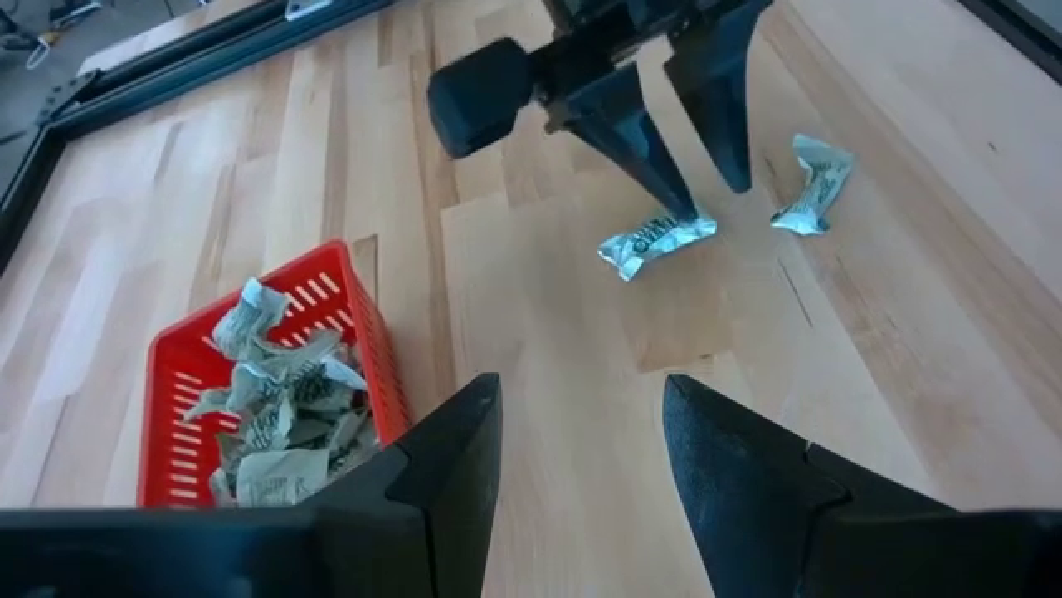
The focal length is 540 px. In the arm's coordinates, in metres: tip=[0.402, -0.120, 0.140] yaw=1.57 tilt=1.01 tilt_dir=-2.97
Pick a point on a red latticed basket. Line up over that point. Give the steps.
Red latticed basket: at (329, 301)
Where the gripper would land: (646, 543)
Offset right in the image ≈ -0.146 m
Offset up in the image ≈ 0.118 m
Image right, in the arm's axes = (cos(yaw), sin(yaw)) = (cos(1.57), sin(1.57)) = (0.001, 1.000)
Image up, in the arm's axes = (-sin(yaw), cos(yaw)) = (-1.000, 0.001)
Move = offset right × image right + offset up × image up = -0.146 × (0.001, 1.000) + 0.118 × (-1.000, 0.001) = (-0.118, -0.146) m
New position = tip + move = (0.402, -0.120) + (-0.118, -0.146) = (0.284, -0.266) m
Length of the move = √((-0.118)² + (-0.146)²) = 0.188 m
Lined up to begin with (within 0.02 m)? 0.188 ≥ 0.02, so no
